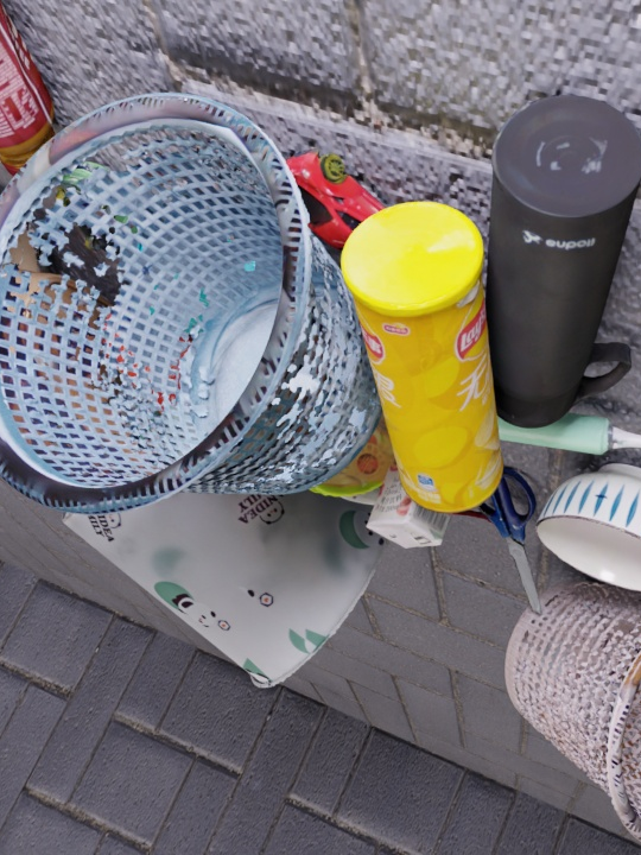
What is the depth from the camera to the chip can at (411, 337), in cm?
62.6
